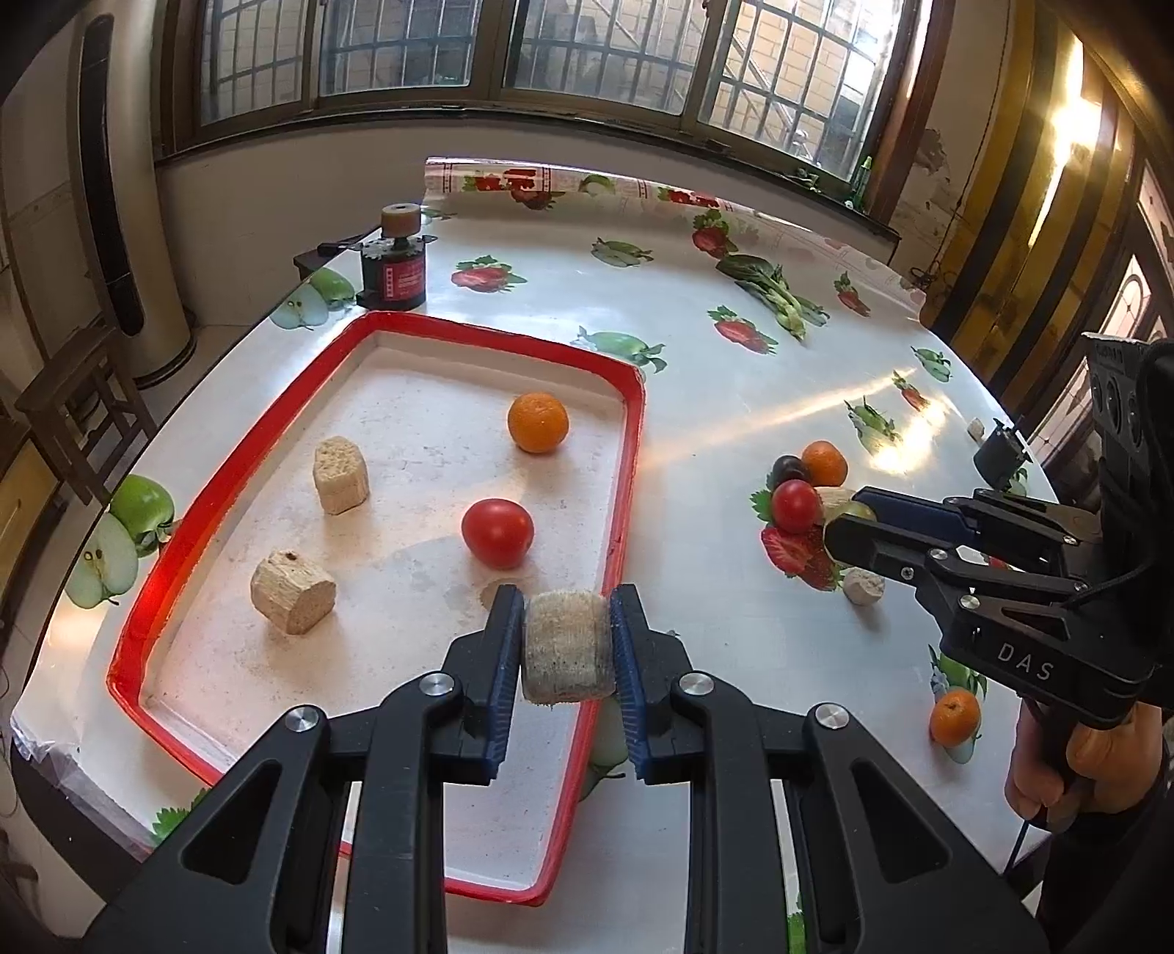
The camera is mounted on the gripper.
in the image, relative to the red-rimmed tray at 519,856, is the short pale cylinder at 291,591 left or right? Left.
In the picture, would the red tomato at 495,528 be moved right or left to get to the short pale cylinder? Left.
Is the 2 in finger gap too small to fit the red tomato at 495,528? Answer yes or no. No.
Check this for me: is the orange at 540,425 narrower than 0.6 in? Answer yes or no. No.
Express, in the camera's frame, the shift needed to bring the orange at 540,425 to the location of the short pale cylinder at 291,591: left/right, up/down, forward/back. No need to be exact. Left: 4 in, down: 3 in and back: 4 in.
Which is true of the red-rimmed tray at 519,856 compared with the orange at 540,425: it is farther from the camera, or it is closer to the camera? Closer.
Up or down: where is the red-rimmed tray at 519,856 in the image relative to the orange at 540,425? Down.
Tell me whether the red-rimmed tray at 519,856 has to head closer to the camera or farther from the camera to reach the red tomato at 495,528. Farther.
